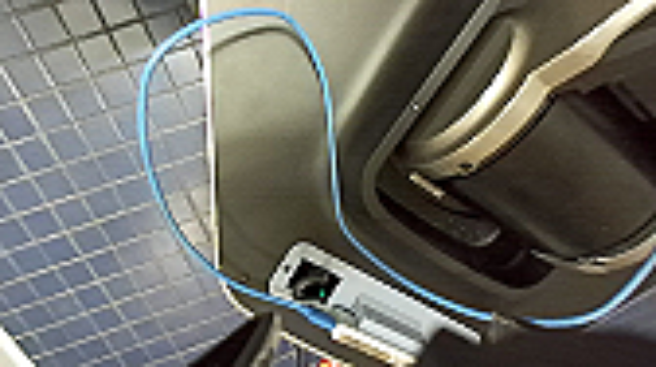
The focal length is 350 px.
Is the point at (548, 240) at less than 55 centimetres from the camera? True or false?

True

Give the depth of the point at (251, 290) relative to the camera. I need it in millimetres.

The point at (251, 290) sits about 260 millimetres away.

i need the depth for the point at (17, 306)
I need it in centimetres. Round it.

About 64 centimetres from the camera.

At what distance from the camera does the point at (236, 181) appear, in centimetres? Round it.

I'd say 26 centimetres.

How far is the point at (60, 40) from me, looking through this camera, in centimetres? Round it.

It's roughly 51 centimetres from the lens.

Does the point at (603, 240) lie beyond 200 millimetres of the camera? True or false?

True

